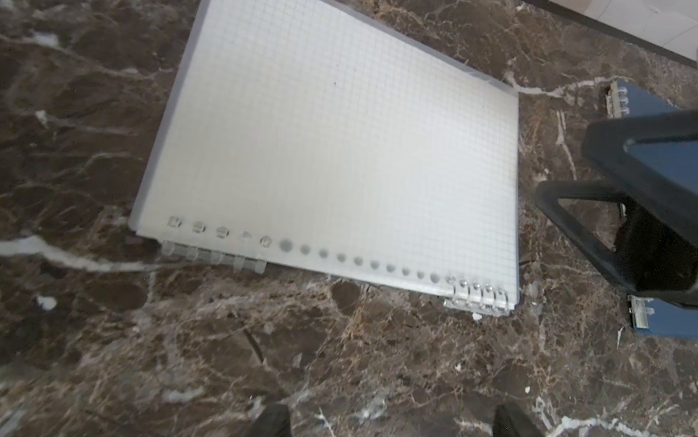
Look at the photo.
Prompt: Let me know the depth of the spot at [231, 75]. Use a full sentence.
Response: The spot at [231, 75] lies at roughly 19.2 centimetres from the camera.

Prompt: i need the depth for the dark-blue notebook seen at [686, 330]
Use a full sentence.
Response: The camera is separated from the dark-blue notebook seen at [686, 330] by 26.0 centimetres.

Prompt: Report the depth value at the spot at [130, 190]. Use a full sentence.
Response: The range from the camera to the spot at [130, 190] is 16.7 centimetres.

